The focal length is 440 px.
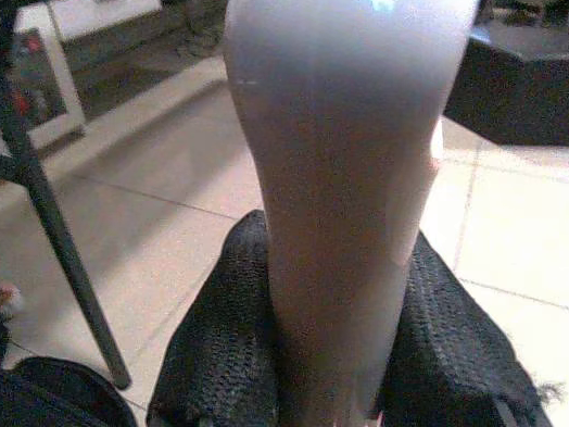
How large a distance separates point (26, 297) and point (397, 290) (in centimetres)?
113.0

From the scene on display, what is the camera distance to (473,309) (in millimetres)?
65

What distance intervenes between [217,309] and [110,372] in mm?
886

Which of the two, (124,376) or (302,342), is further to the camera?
(124,376)

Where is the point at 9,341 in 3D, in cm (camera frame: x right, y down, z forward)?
(-56.4, 26.2, 90.9)

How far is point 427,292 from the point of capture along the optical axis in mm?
65

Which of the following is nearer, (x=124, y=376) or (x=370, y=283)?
(x=370, y=283)

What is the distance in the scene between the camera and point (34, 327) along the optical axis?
931mm

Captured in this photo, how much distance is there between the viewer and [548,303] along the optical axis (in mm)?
924

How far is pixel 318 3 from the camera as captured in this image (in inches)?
2.37

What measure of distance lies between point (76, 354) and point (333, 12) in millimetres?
962

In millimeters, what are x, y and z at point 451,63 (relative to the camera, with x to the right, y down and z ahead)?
(25, -22, 65)

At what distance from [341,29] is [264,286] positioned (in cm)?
3.8

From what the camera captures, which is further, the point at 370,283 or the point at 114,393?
the point at 114,393

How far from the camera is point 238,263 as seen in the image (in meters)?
0.069

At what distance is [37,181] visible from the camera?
0.587 meters

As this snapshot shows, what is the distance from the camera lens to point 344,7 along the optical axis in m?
0.060

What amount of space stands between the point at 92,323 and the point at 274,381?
766mm

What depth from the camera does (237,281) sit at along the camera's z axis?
0.066m

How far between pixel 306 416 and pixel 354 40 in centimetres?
5.6

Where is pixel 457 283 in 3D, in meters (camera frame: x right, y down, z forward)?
(0.027, 0.011, 0.068)
